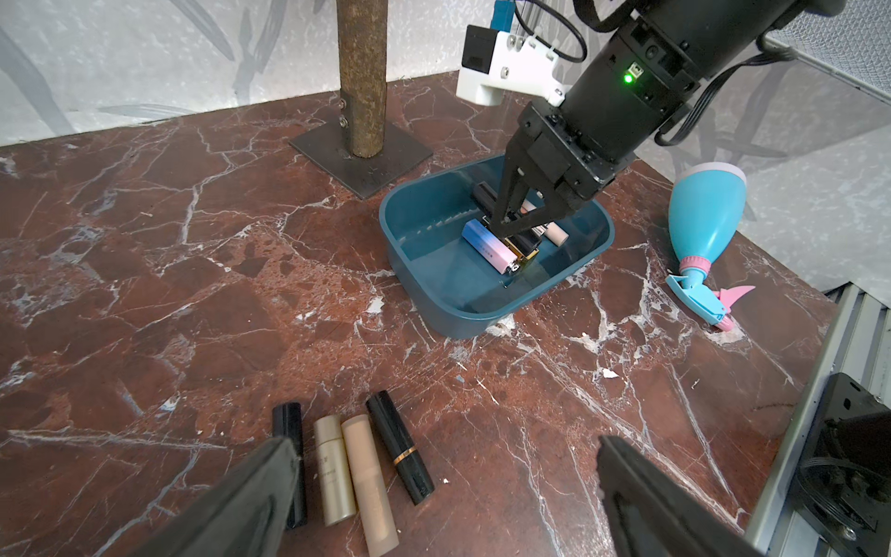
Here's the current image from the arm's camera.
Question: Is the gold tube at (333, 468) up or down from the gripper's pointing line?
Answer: In the gripper's own frame, the vertical direction toward the gold tube at (333, 468) is down.

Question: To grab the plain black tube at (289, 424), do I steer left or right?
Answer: Left, judging by the image.

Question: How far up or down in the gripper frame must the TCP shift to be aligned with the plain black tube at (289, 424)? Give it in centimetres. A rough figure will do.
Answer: In the end effector's frame, the vertical correction needed to align with the plain black tube at (289, 424) is 11 cm down.

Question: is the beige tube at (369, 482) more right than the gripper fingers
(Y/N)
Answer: N.

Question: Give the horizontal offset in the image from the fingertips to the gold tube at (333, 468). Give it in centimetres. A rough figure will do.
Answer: Something like 8 cm to the left.

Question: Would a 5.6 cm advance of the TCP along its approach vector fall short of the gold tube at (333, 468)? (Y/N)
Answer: Y.

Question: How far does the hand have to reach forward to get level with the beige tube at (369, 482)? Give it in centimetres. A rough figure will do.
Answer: The beige tube at (369, 482) is 7 cm ahead.

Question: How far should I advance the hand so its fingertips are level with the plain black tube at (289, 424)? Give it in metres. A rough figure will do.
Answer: The plain black tube at (289, 424) is 0.10 m ahead.

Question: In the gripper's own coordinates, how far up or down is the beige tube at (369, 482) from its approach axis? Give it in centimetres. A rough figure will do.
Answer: In gripper coordinates, the vertical correction needed to align with the beige tube at (369, 482) is 13 cm down.

